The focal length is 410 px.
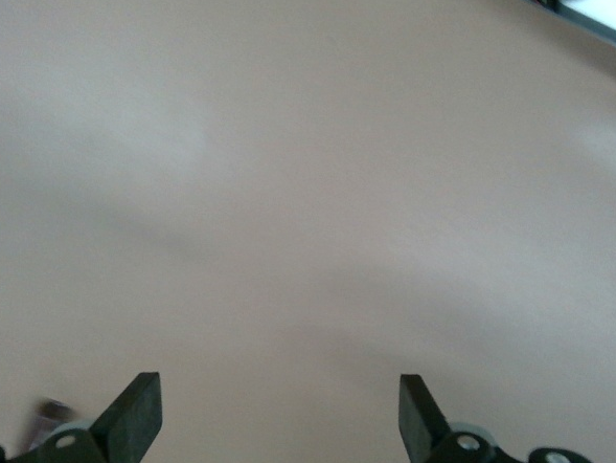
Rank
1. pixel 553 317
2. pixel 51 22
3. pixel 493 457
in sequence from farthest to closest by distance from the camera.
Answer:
pixel 553 317
pixel 51 22
pixel 493 457

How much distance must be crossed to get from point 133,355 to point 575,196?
0.494 meters

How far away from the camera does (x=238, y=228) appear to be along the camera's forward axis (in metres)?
0.416

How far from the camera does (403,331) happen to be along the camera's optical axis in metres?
0.428

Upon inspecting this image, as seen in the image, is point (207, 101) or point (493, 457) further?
point (207, 101)

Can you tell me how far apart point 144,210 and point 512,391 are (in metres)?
0.438

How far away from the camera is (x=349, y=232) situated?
0.420 meters

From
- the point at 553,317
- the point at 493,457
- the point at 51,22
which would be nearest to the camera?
the point at 493,457

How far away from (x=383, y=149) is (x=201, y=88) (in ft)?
0.632

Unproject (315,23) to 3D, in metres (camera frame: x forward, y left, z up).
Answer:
(0.407, -0.007, 0.206)

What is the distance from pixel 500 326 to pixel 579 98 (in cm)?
24.9

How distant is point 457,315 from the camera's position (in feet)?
1.407

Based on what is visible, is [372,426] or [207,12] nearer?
[207,12]

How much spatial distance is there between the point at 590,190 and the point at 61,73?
0.553m

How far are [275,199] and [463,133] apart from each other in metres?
0.204

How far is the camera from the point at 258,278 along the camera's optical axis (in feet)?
1.378

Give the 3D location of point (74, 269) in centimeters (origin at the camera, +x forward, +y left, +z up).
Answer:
(41.4, 24.1, -4.0)

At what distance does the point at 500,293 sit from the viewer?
16.89 inches

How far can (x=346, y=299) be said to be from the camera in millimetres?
424

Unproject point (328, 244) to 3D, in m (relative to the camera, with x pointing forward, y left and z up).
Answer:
(0.420, -0.021, -0.014)

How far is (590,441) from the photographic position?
442mm

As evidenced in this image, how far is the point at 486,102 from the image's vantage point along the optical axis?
16.39 inches

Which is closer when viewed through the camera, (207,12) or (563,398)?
(207,12)
